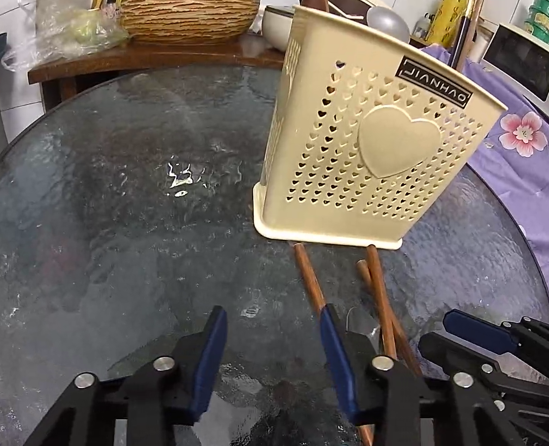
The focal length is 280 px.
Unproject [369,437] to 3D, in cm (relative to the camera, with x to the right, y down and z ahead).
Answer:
(5.5, 12.2, 11.8)

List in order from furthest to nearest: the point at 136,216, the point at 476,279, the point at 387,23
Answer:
the point at 476,279, the point at 136,216, the point at 387,23

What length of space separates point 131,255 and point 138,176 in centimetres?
8.6

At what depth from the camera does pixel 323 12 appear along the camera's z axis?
9.4 centimetres

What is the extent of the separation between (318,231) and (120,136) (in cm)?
23.1

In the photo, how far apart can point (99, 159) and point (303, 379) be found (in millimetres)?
258

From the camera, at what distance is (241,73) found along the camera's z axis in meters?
0.473

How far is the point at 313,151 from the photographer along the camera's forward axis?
152 mm

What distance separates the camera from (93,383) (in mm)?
59

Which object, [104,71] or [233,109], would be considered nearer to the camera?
[233,109]

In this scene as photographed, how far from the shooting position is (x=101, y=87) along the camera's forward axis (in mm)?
342

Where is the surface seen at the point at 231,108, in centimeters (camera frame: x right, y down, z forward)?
(-5.8, -15.6, 35.2)

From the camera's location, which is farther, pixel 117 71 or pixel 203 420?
pixel 117 71

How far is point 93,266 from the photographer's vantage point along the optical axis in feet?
0.517

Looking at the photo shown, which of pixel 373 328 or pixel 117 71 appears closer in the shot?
pixel 373 328

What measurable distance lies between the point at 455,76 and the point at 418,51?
0.029 m

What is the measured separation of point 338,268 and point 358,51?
15.0 centimetres

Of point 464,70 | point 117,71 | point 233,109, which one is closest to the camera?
point 233,109

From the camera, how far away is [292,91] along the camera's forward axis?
13.1 centimetres

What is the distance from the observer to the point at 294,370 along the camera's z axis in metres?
0.145

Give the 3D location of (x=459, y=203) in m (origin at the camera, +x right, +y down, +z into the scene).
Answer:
(0.264, -0.031, 0.334)

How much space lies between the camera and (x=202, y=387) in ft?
0.228

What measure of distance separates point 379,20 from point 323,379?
24.1cm
